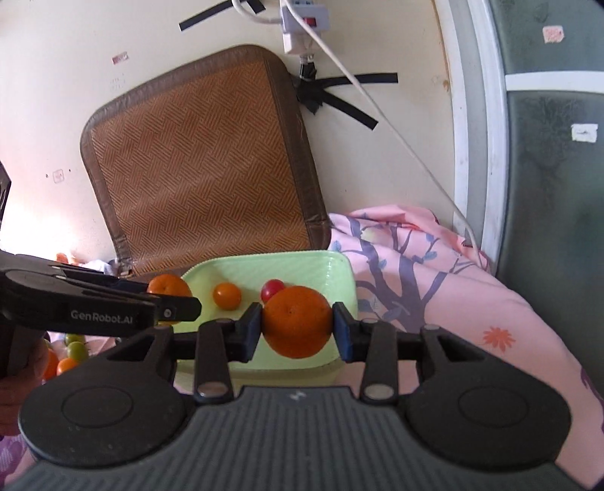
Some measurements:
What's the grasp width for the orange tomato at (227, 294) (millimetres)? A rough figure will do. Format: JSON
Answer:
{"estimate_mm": 31}
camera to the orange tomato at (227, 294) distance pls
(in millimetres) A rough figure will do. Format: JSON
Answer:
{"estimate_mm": 283}
